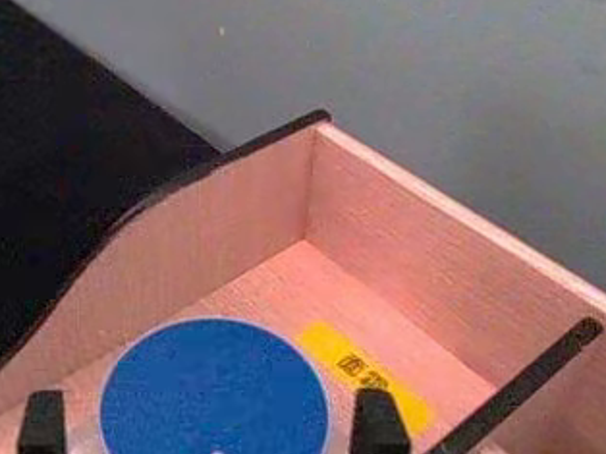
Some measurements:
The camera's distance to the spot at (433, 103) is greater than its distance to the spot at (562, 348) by 14 cm.
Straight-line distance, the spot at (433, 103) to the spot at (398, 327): 12 cm.
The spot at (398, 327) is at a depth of 27 cm.
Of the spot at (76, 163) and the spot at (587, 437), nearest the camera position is the spot at (587, 437).
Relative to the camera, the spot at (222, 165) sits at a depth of 24 cm.
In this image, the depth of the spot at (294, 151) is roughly 26 cm.
